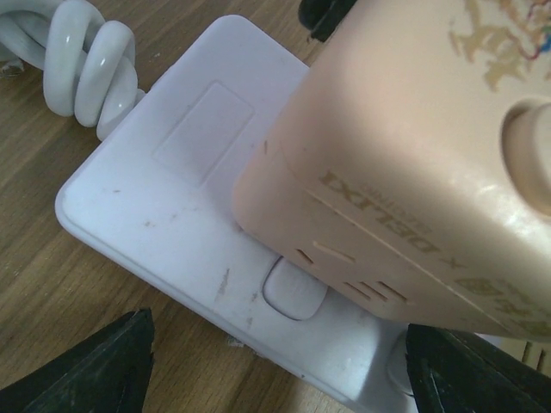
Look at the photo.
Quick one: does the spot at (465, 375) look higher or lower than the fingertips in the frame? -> The spot at (465, 375) is lower in the frame.
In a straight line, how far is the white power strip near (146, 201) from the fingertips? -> The gap is 50 millimeters.
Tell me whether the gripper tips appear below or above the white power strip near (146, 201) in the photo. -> In the photo, the gripper tips are below the white power strip near (146, 201).
